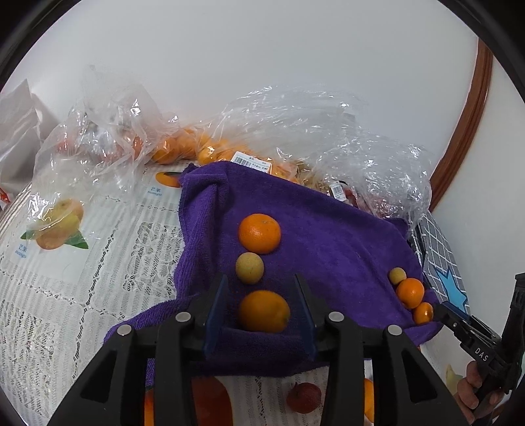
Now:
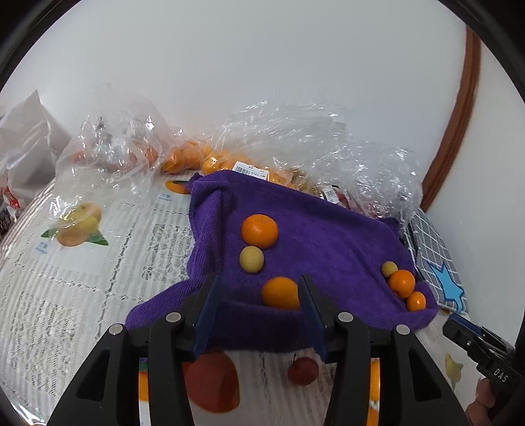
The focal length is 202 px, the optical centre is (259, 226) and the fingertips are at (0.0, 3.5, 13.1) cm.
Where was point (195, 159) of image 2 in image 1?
[191, 148]
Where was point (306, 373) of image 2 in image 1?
[307, 402]
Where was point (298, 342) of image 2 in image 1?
[299, 366]
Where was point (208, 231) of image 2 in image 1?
[198, 235]
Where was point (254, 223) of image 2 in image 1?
[254, 225]
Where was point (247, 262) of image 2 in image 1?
[244, 272]
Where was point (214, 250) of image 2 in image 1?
[205, 258]
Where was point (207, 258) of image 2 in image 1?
[195, 269]
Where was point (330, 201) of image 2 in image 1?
[337, 198]
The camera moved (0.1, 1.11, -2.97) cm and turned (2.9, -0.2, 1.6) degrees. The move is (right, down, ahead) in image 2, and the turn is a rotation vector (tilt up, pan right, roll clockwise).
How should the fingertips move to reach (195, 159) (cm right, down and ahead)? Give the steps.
Same point in image 1: (191, 148)
Lens distortion: small
Without the rotation = (191, 148) rotated by (-2.9, 0.2, -1.6) degrees = (191, 161)
Disparity in x = 191 - 195 = -4 px, too small to triangulate
Depth ≈ 31.8 cm
Right of the camera ≈ -10.9 cm
Down from the camera ≈ -11.5 cm
Offset = (right, down, depth) - fingertips = (-10.9, -11.5, 31.8) - (0.0, 3.5, 13.1) = (-10.9, -15.0, 18.7) cm
Between the fingers? no
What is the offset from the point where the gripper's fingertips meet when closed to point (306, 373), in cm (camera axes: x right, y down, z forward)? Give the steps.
Same point in image 1: (307, 402)
Lens distortion: too large to triangulate
Depth ≈ 11.4 cm
Right of the camera ≈ 3.4 cm
Down from the camera ≈ 10.6 cm
Offset = (right, down, depth) - fingertips = (3.4, 10.6, 11.4) - (0.0, 3.5, 13.1) = (3.4, 7.1, -1.7) cm
Between the fingers? no
